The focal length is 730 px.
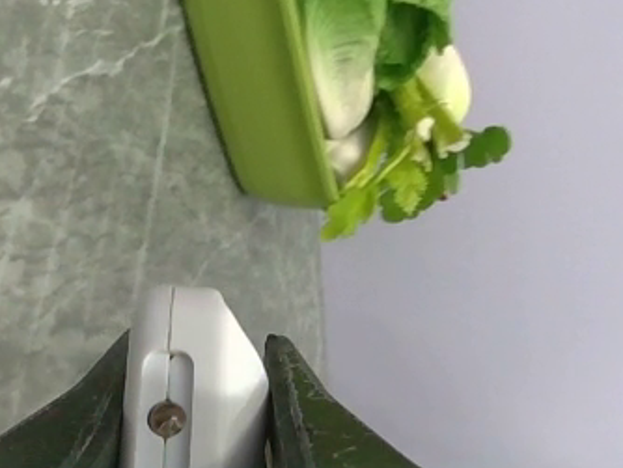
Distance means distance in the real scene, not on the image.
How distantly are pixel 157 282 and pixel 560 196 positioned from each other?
21.05 inches

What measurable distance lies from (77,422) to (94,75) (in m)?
0.302

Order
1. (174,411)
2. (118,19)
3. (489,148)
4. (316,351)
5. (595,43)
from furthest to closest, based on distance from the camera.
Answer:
1. (595,43)
2. (316,351)
3. (489,148)
4. (118,19)
5. (174,411)

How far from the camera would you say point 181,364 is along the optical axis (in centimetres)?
10.1

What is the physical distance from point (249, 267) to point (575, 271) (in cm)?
39.2

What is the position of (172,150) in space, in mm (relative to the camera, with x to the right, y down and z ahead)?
(-87, -52, 451)

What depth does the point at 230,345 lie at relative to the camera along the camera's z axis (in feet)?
0.343

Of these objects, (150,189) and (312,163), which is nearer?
(150,189)

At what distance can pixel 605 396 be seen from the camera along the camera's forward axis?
76.4cm

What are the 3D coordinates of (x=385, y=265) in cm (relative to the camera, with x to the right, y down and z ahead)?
(8.2, 3.6, 84.0)

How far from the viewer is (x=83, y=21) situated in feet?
1.175

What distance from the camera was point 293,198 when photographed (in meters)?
0.538

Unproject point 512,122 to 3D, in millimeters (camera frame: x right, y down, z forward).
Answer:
(219, -123, 832)

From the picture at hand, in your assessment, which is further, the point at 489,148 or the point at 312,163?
the point at 489,148

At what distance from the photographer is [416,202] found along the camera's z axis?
0.567m

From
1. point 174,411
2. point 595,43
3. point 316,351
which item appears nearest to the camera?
point 174,411

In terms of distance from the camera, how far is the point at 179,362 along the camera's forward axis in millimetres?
102

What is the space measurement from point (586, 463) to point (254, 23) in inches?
22.30

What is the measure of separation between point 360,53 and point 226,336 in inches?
16.06

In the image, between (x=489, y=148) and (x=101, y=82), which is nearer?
(x=101, y=82)

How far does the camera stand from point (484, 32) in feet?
2.813

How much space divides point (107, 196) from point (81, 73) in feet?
0.201

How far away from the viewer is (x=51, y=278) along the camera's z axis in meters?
0.307
